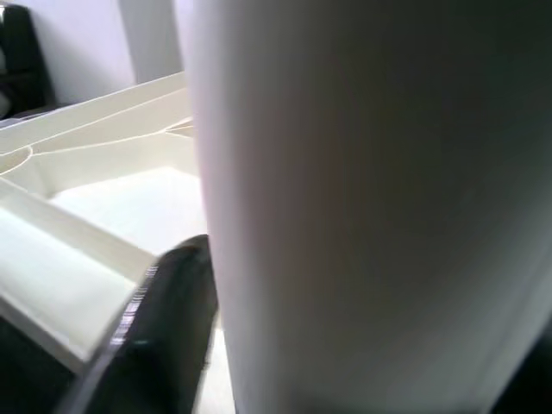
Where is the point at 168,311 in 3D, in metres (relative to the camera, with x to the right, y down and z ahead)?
(-0.020, 0.020, 0.064)

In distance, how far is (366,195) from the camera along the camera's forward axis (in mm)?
51

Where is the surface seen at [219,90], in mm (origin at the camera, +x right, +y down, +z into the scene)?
(-8, -17, 53)

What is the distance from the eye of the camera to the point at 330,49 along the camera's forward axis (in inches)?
1.74

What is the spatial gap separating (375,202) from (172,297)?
0.135 feet

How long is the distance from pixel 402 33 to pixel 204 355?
0.224 feet

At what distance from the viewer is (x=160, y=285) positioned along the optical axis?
67 mm

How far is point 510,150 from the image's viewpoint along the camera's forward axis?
0.156 feet

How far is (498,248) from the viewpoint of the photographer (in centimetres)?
5.5

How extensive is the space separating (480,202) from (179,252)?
5.9 cm

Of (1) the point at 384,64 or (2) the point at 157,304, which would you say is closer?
(1) the point at 384,64

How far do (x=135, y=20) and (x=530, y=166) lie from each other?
3.011 feet

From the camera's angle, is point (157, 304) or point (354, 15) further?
point (157, 304)

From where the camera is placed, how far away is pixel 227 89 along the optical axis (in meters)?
0.051

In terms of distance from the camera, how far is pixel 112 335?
6.0cm

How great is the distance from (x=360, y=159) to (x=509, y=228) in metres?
0.027

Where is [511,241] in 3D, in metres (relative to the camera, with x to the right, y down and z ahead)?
(0.037, 0.006, 0.055)

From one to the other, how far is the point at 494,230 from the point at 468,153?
0.014 metres

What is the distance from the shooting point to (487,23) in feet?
0.135

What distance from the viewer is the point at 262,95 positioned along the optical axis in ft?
0.162
